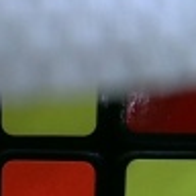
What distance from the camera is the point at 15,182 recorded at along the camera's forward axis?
0.252 feet

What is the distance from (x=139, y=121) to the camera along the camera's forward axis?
0.267 feet

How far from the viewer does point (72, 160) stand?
0.08 m

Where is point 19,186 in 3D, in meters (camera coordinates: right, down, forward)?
(-0.014, 0.016, 0.077)

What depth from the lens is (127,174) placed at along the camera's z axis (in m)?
0.08

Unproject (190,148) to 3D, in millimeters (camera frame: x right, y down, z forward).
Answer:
(15, 9, 84)

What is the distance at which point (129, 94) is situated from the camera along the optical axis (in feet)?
0.26

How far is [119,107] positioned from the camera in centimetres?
8.0

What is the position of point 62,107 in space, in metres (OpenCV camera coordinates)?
(-0.006, 0.002, 0.077)

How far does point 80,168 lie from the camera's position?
3.12 inches

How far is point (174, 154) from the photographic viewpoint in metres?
0.08

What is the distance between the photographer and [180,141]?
0.08 m
